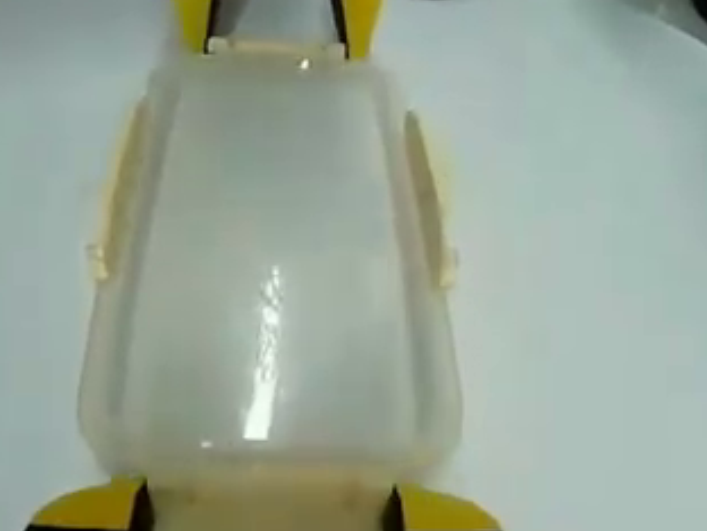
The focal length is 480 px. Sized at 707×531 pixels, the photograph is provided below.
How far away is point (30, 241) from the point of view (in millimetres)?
144

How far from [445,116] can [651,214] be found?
121mm

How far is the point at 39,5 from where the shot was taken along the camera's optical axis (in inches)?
8.71

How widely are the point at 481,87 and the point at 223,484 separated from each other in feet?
0.71

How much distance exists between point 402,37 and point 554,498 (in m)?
0.23

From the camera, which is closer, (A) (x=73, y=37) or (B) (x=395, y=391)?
(B) (x=395, y=391)

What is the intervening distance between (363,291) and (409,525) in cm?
7.4

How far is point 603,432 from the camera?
5.92 inches

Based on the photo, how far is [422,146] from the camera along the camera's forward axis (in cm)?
17.6

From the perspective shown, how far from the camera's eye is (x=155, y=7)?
0.749 feet

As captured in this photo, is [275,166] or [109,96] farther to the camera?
[109,96]

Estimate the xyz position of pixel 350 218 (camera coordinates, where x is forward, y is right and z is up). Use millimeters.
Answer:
(160, -1, 15)

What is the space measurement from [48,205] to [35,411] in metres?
0.08

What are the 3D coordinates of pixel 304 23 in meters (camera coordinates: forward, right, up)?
(0.237, -0.022, 0.132)

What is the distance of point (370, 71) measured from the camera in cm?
20.5

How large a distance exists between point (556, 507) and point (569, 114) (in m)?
0.20

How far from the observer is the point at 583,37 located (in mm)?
299

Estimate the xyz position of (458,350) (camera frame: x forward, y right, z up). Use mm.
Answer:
(155, 36, -28)

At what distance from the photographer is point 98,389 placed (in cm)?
12.4

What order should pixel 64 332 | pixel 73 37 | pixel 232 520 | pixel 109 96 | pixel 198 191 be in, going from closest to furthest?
pixel 232 520 < pixel 64 332 < pixel 198 191 < pixel 109 96 < pixel 73 37

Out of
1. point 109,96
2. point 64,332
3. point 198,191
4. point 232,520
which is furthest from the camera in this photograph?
point 109,96

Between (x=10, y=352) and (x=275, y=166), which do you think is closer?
(x=10, y=352)

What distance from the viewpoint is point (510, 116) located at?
0.738 ft
